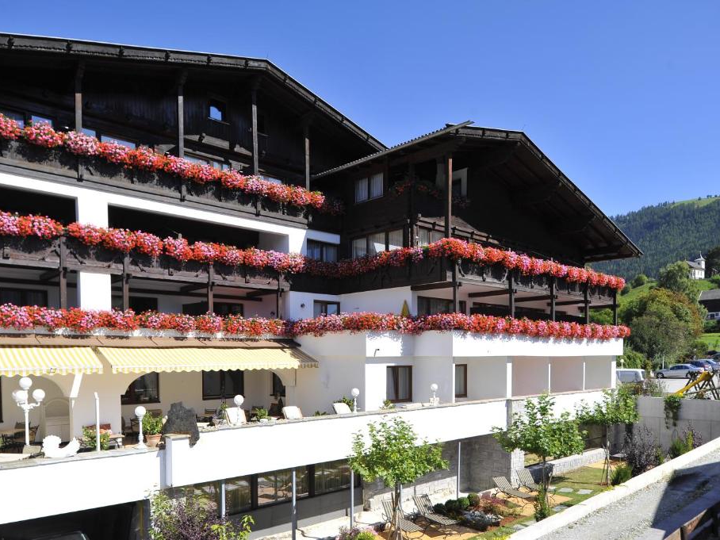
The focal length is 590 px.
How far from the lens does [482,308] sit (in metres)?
31.5

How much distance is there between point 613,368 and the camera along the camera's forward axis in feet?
116

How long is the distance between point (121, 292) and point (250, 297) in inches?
241

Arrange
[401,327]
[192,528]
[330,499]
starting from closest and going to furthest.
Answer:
[192,528] → [330,499] → [401,327]

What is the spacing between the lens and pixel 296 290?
2759 centimetres

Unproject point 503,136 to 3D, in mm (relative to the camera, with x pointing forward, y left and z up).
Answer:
(27596, -6803, 6327)

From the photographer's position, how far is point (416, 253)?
25.4m

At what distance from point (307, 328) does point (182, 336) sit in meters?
5.54

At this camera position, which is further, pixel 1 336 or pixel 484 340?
pixel 484 340

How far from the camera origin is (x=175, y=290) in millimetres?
26618

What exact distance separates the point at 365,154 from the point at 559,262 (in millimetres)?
14511

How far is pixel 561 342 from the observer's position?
3006 cm

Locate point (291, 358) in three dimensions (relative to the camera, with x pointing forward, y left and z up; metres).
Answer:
(24.82, 2.89, -3.72)

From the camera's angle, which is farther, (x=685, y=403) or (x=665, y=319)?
(x=665, y=319)

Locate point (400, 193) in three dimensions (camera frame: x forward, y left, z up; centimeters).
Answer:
(2694, -189, 355)

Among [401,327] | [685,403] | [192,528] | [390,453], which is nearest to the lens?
[192,528]

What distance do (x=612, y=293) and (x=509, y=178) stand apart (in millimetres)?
10717

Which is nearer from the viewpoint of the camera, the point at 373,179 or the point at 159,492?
the point at 159,492

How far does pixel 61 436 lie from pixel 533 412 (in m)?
16.9

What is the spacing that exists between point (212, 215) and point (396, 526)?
1456 centimetres

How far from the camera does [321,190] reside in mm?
31048

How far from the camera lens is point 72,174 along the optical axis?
21.4m

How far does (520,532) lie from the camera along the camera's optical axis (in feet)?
54.5
